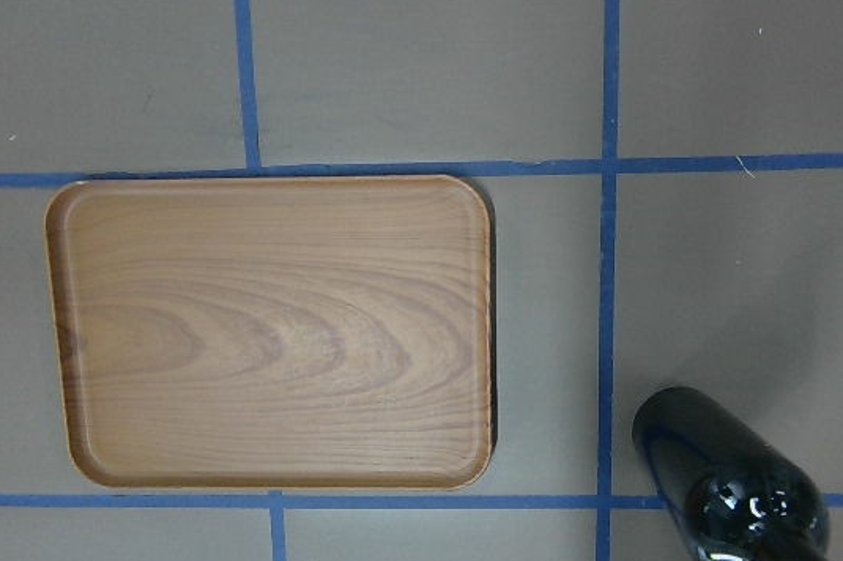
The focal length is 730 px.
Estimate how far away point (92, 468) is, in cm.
54.2
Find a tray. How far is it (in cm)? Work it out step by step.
Location: (267, 333)
Endpoints: (58, 337), (492, 331)
Size in pixels = √((492 − 58)² + (337 − 331)²) = 434 px
Physical size ≈ 31.2 cm
Depth = focal length × physical size / size in pixels = 730 × 31.2 / 434 = 52.5 cm
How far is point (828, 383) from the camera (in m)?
0.512
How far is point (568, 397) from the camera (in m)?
0.522
